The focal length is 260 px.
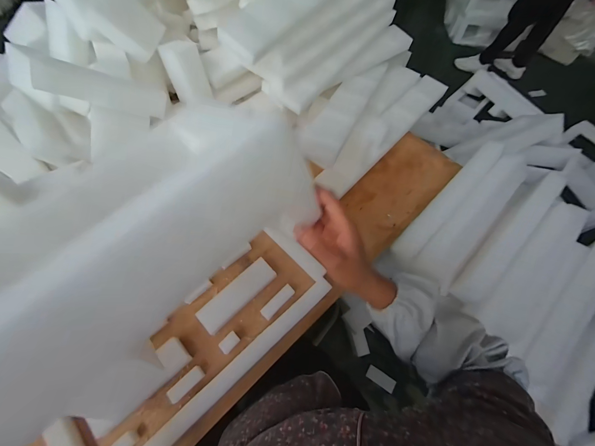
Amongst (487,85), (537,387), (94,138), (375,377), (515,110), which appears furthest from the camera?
(487,85)

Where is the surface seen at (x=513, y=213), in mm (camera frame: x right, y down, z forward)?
(576, -26, 687)

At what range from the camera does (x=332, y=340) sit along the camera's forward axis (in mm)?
1086

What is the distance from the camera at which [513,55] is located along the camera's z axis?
1858mm

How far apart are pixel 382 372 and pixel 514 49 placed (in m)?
2.36

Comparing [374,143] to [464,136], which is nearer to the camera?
[374,143]

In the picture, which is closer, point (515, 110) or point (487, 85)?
point (515, 110)

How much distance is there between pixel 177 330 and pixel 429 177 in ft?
2.29

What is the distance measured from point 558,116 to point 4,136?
5.938 feet

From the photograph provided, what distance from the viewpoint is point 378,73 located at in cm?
70.5

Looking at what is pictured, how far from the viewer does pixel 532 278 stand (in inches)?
25.00

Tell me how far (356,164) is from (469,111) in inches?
56.53

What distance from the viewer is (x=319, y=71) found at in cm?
56.8

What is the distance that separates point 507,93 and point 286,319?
1.78m

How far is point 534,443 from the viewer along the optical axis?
19.7cm

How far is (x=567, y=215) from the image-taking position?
2.215ft

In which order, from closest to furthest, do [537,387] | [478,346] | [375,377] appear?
[478,346], [537,387], [375,377]

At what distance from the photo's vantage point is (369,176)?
0.69 metres

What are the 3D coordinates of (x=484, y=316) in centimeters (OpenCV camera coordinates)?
(44.3, 22.2, 61.0)

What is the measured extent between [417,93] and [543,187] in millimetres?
430

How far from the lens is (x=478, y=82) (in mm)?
1589

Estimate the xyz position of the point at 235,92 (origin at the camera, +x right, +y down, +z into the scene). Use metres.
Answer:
(-0.147, -0.309, 0.610)

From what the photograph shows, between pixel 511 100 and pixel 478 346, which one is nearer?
pixel 478 346
